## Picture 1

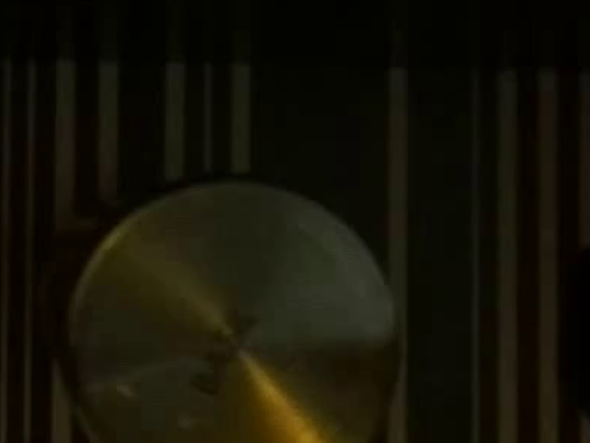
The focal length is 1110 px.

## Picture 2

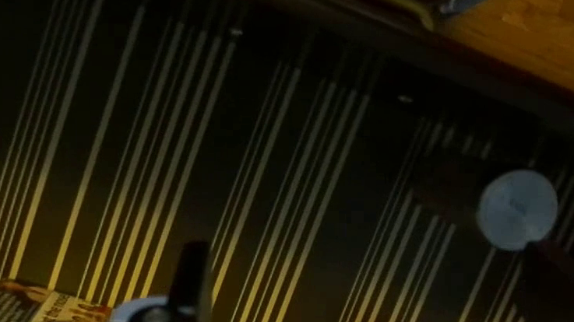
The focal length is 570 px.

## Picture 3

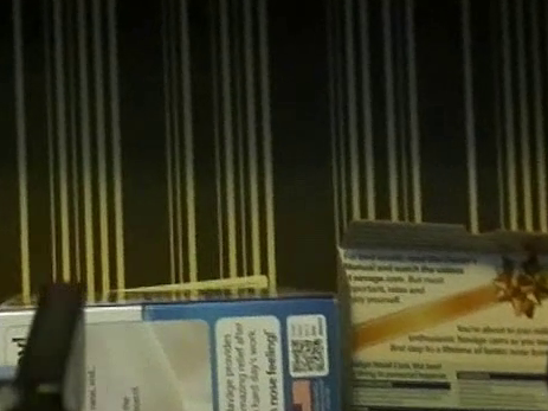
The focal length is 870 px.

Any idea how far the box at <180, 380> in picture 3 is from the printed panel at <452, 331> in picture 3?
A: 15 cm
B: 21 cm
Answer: B
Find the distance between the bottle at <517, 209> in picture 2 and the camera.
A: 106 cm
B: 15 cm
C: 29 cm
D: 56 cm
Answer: C
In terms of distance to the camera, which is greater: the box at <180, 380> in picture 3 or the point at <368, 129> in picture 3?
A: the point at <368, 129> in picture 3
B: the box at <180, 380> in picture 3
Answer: A
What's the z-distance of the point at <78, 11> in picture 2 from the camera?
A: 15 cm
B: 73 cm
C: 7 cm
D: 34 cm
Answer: D
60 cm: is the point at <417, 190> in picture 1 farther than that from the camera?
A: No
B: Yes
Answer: A
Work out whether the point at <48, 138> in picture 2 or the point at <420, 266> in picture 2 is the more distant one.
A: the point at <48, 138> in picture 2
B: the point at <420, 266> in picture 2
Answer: B
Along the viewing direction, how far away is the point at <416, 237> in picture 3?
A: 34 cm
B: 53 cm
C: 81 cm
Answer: B
